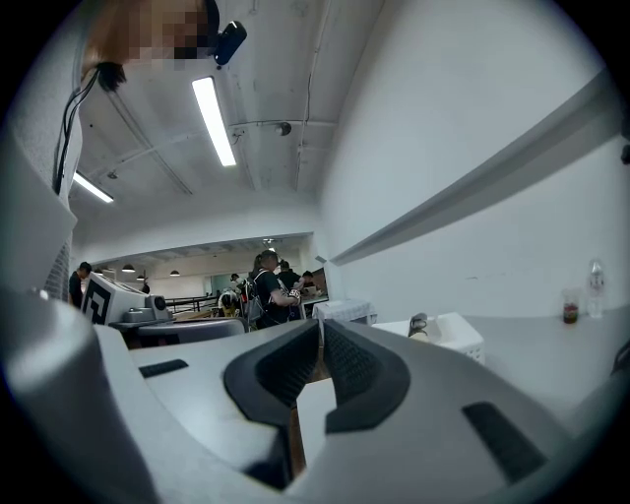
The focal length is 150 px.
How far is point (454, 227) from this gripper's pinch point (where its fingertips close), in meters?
1.06

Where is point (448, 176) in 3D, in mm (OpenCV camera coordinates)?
(703, -388, 599)

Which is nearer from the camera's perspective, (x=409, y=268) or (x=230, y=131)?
(x=409, y=268)

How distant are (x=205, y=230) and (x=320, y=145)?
314.6 cm

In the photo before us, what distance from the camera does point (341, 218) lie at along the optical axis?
2.33 m

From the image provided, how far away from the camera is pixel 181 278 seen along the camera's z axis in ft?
13.98

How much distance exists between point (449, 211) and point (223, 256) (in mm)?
5728

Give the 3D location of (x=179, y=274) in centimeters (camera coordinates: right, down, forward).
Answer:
(-508.8, 93.5, 430.1)

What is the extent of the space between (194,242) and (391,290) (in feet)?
13.32

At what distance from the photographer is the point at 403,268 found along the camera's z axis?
4.106 feet

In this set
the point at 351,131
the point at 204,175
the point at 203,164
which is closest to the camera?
the point at 351,131

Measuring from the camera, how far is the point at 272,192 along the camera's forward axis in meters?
3.51

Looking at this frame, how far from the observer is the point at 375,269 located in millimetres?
1744

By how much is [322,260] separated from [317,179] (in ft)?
6.29

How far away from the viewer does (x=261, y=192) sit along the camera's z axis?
3.45 m

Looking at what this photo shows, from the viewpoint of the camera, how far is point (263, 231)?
334.1 cm

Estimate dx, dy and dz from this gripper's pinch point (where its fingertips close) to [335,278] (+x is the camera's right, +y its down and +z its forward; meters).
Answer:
(0.395, 0.587, 3.098)

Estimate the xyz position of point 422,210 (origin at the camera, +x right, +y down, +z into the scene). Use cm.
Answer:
(76.2, -28.1, 92.9)

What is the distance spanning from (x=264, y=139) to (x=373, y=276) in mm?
2691

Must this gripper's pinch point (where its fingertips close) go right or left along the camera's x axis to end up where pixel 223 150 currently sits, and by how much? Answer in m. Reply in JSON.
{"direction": "left", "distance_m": 1.349}

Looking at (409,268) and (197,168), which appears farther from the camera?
(197,168)

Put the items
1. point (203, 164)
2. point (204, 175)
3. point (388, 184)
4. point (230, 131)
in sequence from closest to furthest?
point (388, 184) < point (230, 131) < point (203, 164) < point (204, 175)

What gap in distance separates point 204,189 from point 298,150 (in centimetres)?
274.4

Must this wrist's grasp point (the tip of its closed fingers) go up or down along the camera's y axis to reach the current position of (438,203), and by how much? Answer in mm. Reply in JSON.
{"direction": "up", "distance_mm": 357}

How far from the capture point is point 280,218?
11.368 ft

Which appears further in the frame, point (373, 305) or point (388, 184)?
point (373, 305)

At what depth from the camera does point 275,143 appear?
2187mm
